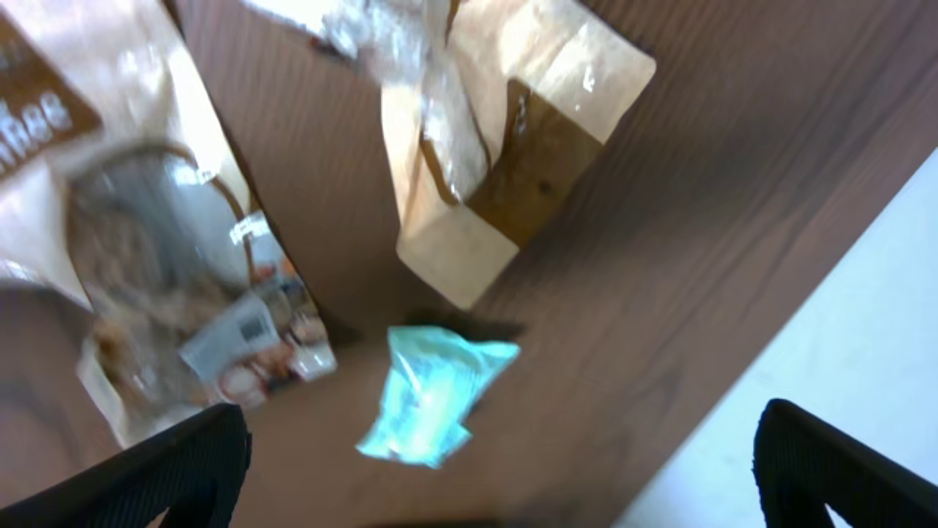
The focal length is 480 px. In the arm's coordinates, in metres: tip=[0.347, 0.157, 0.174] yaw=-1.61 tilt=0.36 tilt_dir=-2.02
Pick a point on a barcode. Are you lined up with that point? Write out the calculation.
Barcode: pixel (252, 327)
Where the gripper would land: (354, 134)
Gap right in the picture ≈ -0.071 m
Gap up in the picture ≈ -0.101 m
Picture right, in the arm's axes = (cos(yaw), sin(yaw)) = (cos(-1.61), sin(-1.61)) = (-0.039, -0.999)
Picture up, in the arm's axes = (-sin(yaw), cos(yaw)) = (0.999, -0.039)
Move = gap right × picture right + gap up × picture up = -0.071 × (-0.039, -0.999) + (-0.101) × (0.999, -0.039) = (-0.098, 0.075) m
New position = tip + move = (0.347, 0.157) + (-0.098, 0.075) = (0.249, 0.232) m
Distance to move = √((-0.098)² + 0.075²) = 0.123 m
Lined up (within 0.02 m)? 0.123 ≥ 0.02, so no
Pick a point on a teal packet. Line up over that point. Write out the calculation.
Teal packet: pixel (447, 367)
Where the gripper would land: (354, 134)
Gap right in the picture ≈ 0.036 m
Gap up in the picture ≈ -0.143 m
Picture right, in the arm's axes = (cos(yaw), sin(yaw)) = (cos(-1.61), sin(-1.61)) = (-0.039, -0.999)
Picture up, in the arm's axes = (-sin(yaw), cos(yaw)) = (0.999, -0.039)
Move = gap right × picture right + gap up × picture up = 0.036 × (-0.039, -0.999) + (-0.143) × (0.999, -0.039) = (-0.144, -0.030) m
New position = tip + move = (0.347, 0.157) + (-0.144, -0.030) = (0.203, 0.127) m
Distance to move = √((-0.144)² + (-0.030)²) = 0.147 m
Lined up before moving (within 0.02 m)? 0.147 ≥ 0.02, so no
